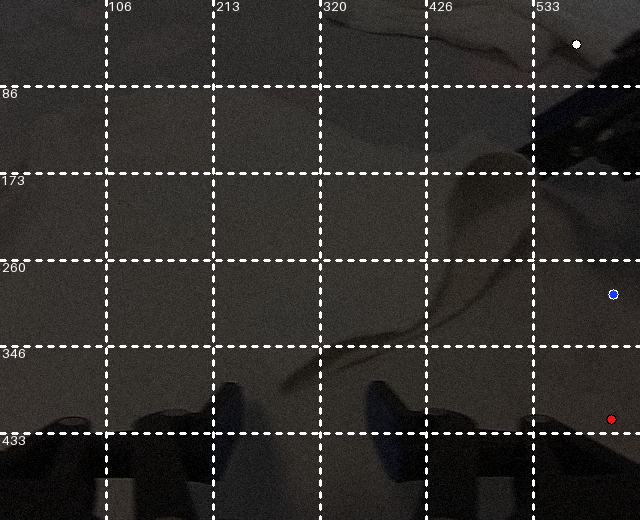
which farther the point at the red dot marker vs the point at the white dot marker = the point at the white dot marker
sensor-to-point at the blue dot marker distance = 7.7 inches
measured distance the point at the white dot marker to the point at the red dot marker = 11.2 inches
